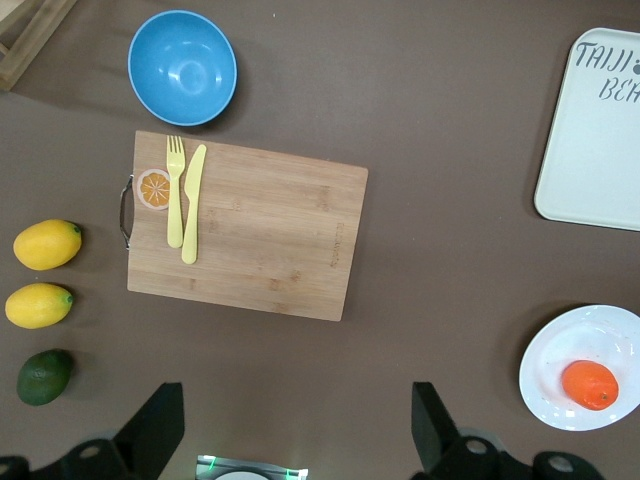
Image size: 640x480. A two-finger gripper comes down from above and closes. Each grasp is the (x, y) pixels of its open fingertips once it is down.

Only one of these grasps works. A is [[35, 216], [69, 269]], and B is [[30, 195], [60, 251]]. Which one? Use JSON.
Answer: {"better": "A", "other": "finger_hits_object"}

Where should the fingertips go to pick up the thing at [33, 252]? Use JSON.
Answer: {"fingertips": [[38, 215], [66, 270]]}

